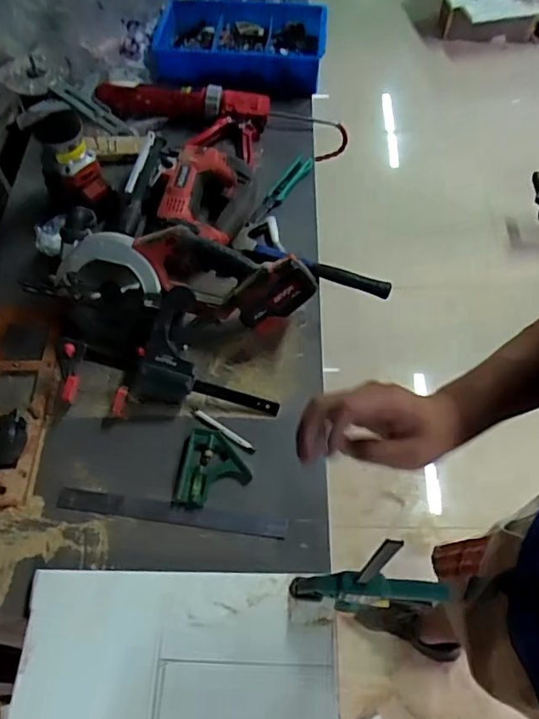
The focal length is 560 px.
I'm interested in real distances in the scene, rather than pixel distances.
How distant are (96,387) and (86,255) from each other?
19.0 cm

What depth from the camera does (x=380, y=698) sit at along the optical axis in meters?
1.246

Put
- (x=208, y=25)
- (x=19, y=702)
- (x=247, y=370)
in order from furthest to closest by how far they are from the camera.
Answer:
(x=208, y=25) → (x=247, y=370) → (x=19, y=702)

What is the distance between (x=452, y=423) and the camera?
18.97 inches

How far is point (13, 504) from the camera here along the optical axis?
73.1cm

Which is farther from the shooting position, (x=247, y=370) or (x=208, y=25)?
(x=208, y=25)

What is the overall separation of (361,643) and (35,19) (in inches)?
57.26

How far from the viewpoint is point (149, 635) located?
666 mm

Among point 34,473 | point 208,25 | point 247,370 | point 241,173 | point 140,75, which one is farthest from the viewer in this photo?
point 208,25

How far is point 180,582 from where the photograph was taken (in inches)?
26.39

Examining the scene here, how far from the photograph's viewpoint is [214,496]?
2.414 feet

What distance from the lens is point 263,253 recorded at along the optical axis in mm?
923

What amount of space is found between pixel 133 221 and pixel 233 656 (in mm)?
648

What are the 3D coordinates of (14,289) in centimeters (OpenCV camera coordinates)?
(-36.3, -10.0, 79.7)

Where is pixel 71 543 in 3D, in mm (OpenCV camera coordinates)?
(-251, 233, 709)

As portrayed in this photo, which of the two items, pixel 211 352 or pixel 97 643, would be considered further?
pixel 211 352

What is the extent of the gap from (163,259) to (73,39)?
53.0 cm

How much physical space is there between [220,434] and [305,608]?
0.248 metres

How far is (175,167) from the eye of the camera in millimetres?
953

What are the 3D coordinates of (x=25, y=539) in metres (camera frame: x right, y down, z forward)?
(-0.310, 0.229, 0.711)

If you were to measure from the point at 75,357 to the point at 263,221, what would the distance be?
0.403 m

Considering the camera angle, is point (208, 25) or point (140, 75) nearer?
point (140, 75)

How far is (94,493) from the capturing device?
744mm
